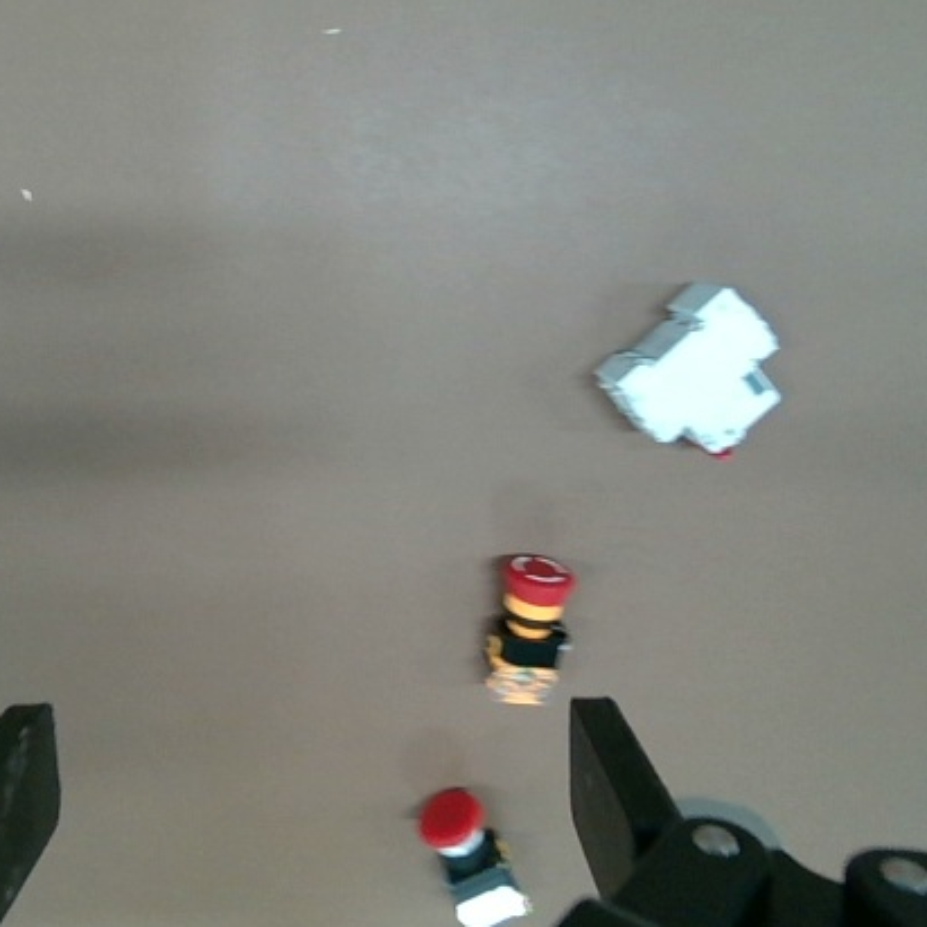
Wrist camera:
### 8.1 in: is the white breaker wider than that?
No.

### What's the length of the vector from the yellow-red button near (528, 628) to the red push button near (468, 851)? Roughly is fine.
About 6 in.

